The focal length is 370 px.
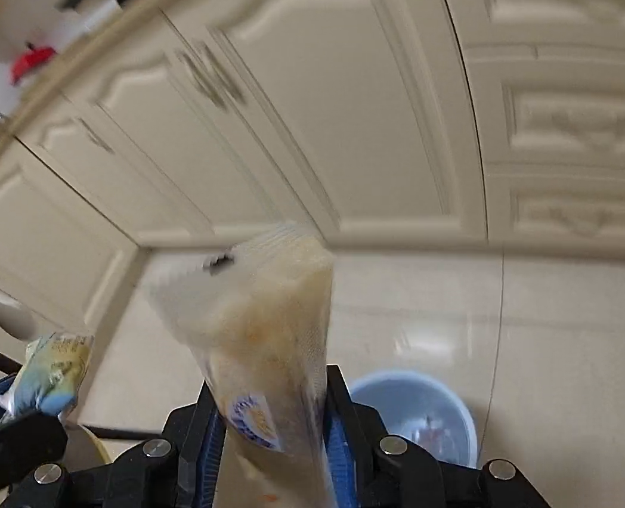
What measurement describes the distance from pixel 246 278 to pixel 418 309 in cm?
77.4

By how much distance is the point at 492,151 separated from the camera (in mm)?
538

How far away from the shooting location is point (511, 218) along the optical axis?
0.65 metres

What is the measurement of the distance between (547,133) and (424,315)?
0.48m

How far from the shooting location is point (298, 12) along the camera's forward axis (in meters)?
0.42

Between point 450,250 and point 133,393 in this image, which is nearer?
point 450,250

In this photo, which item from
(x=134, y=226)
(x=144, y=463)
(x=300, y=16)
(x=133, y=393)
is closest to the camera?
(x=144, y=463)

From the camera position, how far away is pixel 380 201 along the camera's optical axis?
736 millimetres

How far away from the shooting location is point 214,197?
885 mm

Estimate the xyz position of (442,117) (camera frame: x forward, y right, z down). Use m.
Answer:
(0.519, 0.205, -0.211)

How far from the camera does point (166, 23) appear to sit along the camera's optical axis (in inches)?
18.39

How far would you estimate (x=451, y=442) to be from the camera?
55.2 cm

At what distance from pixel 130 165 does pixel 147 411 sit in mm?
703

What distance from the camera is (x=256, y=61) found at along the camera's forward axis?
51.5cm

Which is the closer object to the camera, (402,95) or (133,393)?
(402,95)

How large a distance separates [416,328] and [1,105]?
1820 millimetres

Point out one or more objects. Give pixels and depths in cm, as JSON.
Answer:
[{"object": "bin", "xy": [420, 415], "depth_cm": 60.5}, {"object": "snack bag", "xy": [271, 362], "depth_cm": 8.4}]

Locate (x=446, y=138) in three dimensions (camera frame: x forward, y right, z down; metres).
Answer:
(0.550, 0.221, -0.188)
